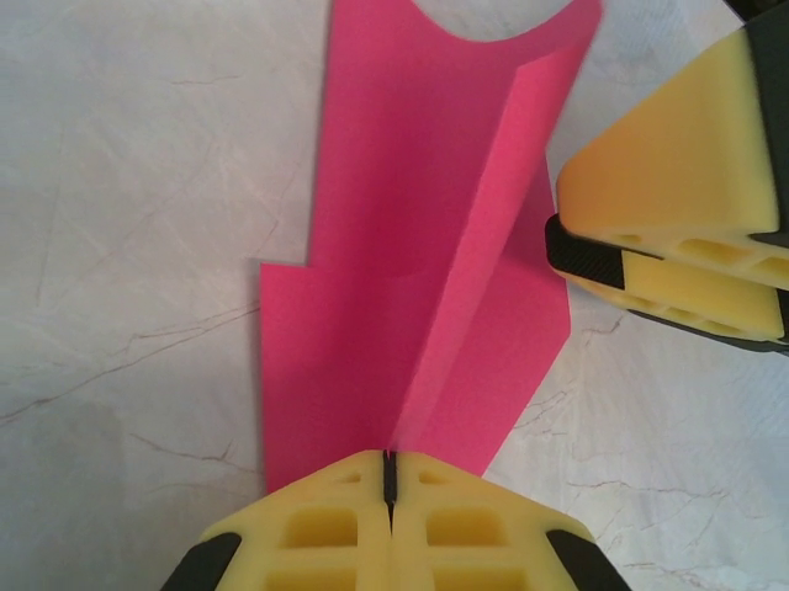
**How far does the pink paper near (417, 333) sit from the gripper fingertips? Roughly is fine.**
It measures 0.03 metres.

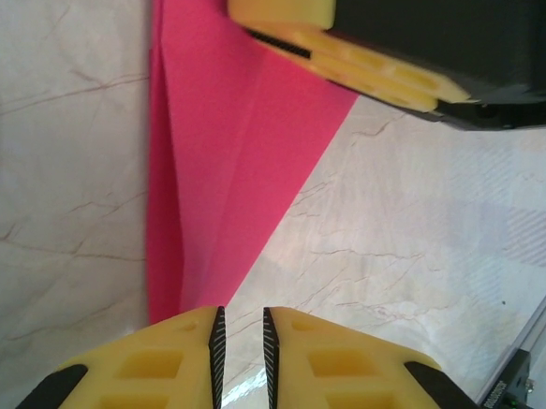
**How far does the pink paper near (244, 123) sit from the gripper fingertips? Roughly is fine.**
It measures 0.06 metres.

